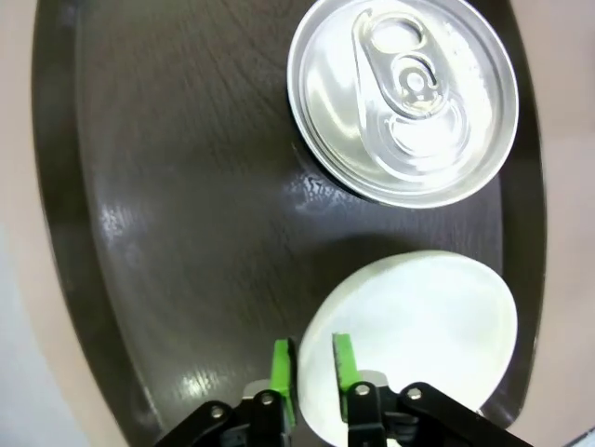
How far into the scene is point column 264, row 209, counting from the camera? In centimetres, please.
17.6 cm.
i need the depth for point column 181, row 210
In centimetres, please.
16.9 cm.
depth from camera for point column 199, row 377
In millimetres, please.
189 mm.
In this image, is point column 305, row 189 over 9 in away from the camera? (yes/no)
No.
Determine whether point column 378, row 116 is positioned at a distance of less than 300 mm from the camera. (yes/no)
Yes.
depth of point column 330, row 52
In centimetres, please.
15.9 cm.
